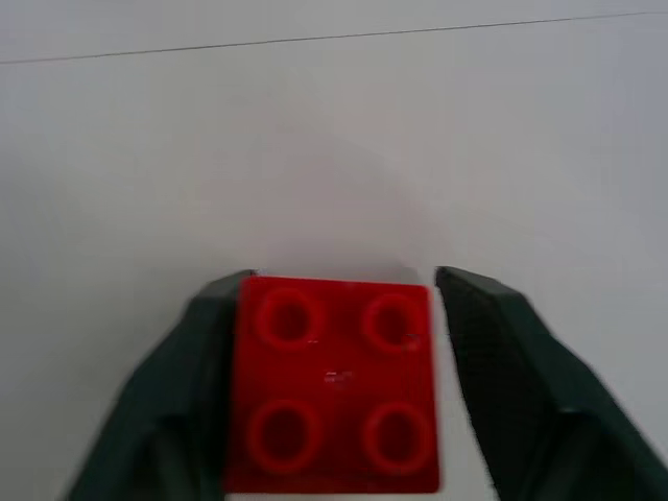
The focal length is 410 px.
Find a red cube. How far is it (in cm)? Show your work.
Location: (332, 416)
Opposite edges: (233, 384), (433, 387)
Size in pixels = √((433 − 233)² + (387 − 384)²) = 200 px
Real size ≈ 3.5 cm
Depth = focal length × real size / size in pixels = 410 × 3.5 / 200 = 7.2 cm
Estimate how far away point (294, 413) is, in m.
0.067
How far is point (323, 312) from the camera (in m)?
0.075
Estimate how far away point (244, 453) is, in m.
0.066
